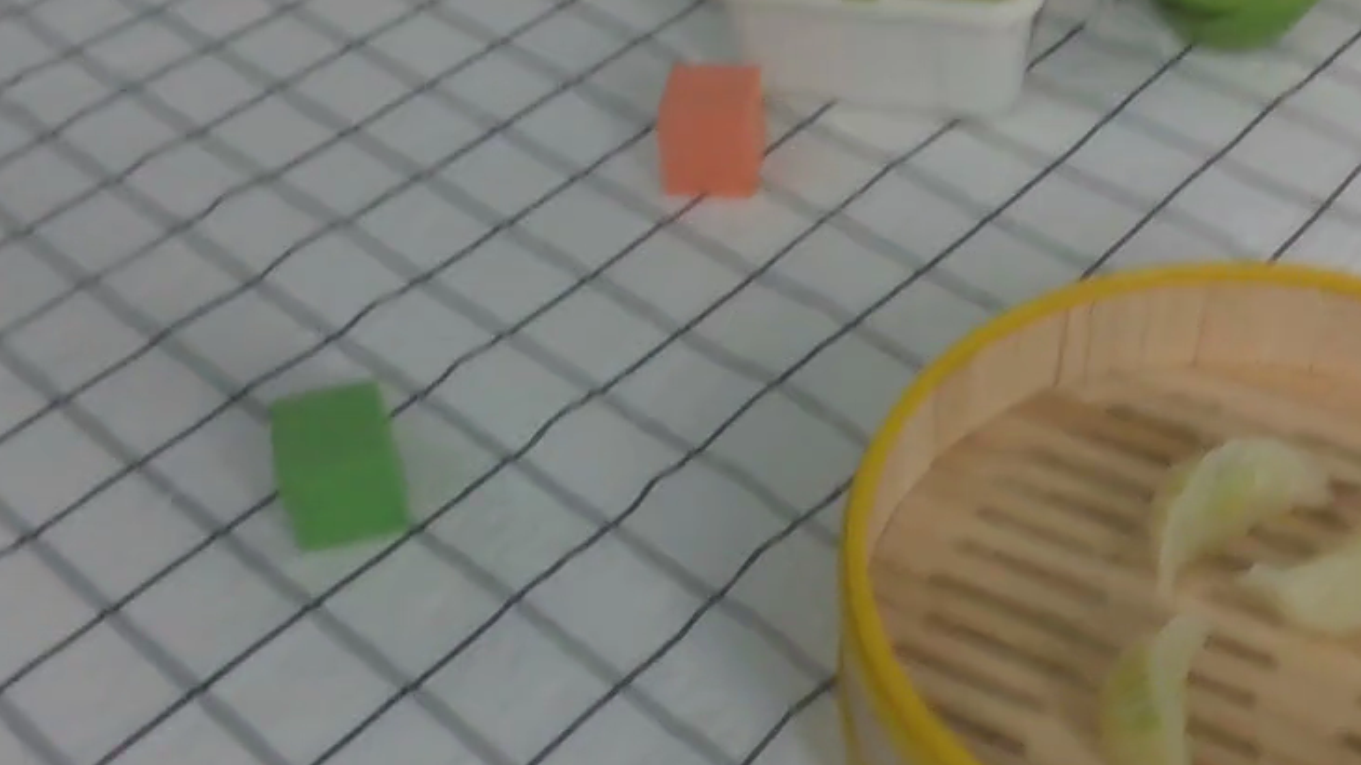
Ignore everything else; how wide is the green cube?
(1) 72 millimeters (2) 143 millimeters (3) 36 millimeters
3
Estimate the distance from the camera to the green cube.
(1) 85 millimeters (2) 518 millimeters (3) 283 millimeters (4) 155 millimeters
2
